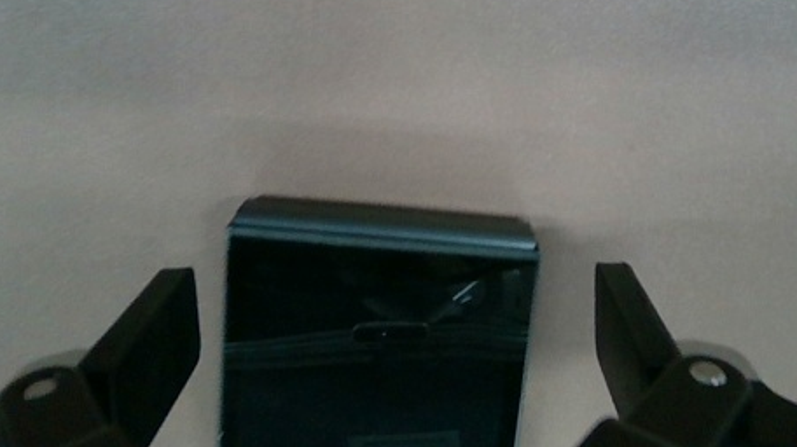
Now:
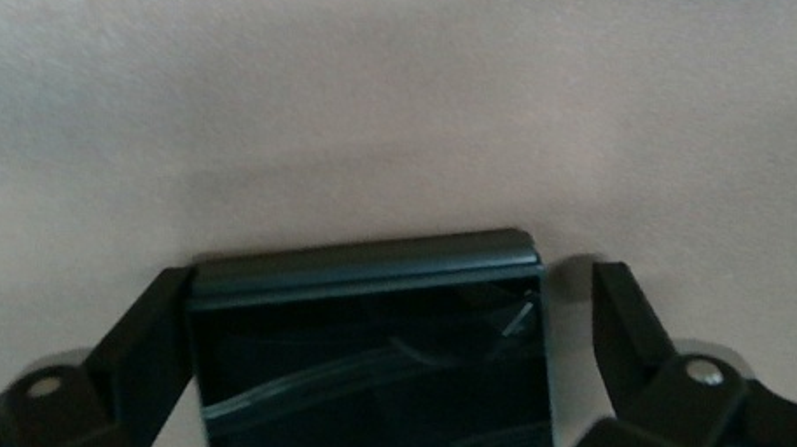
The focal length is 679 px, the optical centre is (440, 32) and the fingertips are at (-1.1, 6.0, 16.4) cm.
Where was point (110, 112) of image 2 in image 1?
[187, 50]
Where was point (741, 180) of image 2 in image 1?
[719, 214]
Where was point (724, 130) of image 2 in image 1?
[713, 168]
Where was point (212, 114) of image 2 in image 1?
[276, 69]
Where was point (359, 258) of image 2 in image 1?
[381, 217]
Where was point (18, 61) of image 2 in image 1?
out of view
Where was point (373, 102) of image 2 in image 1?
[417, 86]
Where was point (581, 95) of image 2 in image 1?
[597, 114]
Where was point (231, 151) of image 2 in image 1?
[286, 104]
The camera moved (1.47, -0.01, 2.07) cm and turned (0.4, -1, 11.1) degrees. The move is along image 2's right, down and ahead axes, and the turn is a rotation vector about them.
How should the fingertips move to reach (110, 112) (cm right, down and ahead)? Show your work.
Match in image 1: (187, 50)
Lens distortion: small
Without the rotation = (187, 50) rotated by (-0.4, 1, -11.1) degrees = (209, 102)
Disparity in x = 209 - 110 = 99 px
Pixels from centre = 209 - 440 = -231 px
Depth = (focal length * move right - pixels from centre * move ahead) / disparity = (679 * 1.47 - (-231) * 2.07) / 99 = (998.13 - (-478.17)) / 99 = 1476.3 / 99 = 14.9 cm
Right of the camera = (x - centre x) * depth / focal length = (110 - 440) * 14.9 / 679 = -7.2 cm
Down from the camera = (y - centre y) * depth / focal length = (112 - 32) * 14.9 / 679 = 1.8 cm
From the fingertips = (right, down, depth) - fingertips = (-7.2, 1.8, 14.9) - (-1.1, 6.0, 16.4) = (-6.1, -4.2, -1.5) cm
Between the fingers? no
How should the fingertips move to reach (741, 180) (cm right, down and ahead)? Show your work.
Match in image 1: (719, 214)
Lens distortion: small
Without the rotation = (719, 214) rotated by (-0.4, 1, -11.1) degrees = (764, 162)
Disparity in x = 764 - 741 = 23 px
Pixels from centre = 764 - 440 = 324 px
Depth = (focal length * move right - pixels from centre * move ahead) / disparity = (679 * 1.47 - 324 * 2.07) / 23 = (998.13 - 670.68) / 23 = 327.45 / 23 = 14.2 cm
Right of the camera = (x - centre x) * depth / focal length = (741 - 440) * 14.2 / 679 = 6.3 cm
Down from the camera = (y - centre y) * depth / focal length = (180 - 32) * 14.2 / 679 = 3.1 cm
From the fingertips = (right, down, depth) - fingertips = (6.3, 3.1, 14.2) - (-1.1, 6.0, 16.4) = (7.4, -2.9, -2.2) cm
Between the fingers? no
